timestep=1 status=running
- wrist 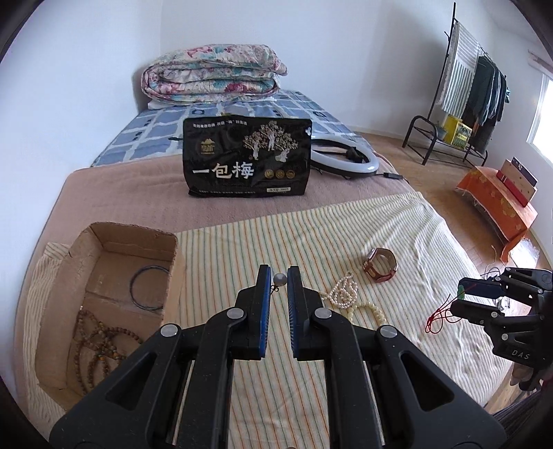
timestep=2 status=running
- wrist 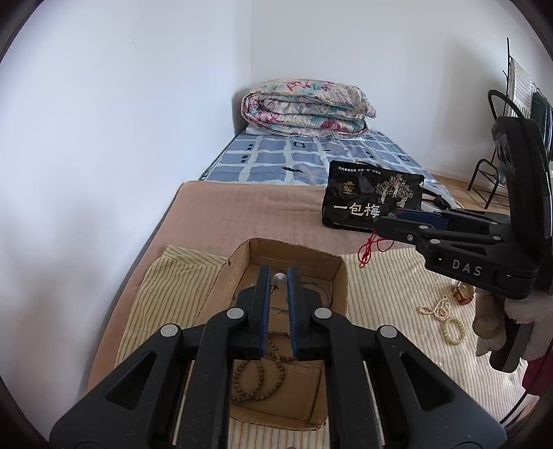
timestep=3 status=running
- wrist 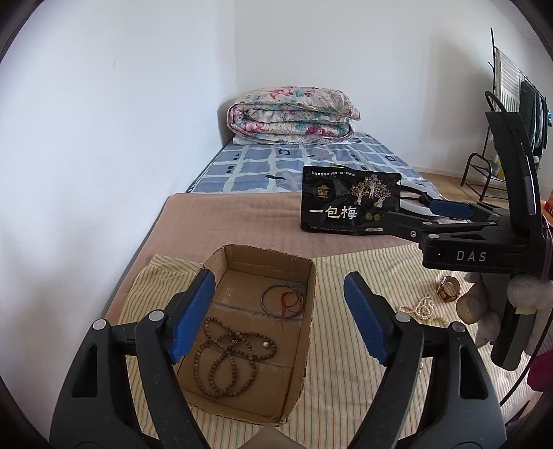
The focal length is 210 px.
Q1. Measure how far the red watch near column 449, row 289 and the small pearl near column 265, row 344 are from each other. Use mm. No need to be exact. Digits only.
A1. 380

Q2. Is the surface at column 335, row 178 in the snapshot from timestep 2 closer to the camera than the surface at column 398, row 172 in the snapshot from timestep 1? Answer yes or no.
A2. Yes

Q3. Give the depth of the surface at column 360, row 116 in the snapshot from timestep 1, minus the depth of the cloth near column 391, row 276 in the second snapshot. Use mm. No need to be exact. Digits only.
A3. 1338

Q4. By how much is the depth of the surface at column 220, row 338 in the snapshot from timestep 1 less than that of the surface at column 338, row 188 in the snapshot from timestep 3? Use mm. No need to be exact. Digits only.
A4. 391

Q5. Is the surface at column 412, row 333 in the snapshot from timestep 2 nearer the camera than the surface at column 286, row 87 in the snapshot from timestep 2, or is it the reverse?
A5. surface at column 412, row 333 in the snapshot from timestep 2

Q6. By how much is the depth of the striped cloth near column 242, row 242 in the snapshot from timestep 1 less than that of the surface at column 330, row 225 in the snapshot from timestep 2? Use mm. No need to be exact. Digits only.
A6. 154

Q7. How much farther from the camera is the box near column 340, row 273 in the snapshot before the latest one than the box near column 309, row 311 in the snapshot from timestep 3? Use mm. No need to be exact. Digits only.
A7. 44

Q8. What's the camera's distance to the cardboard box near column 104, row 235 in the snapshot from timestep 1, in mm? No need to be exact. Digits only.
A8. 242

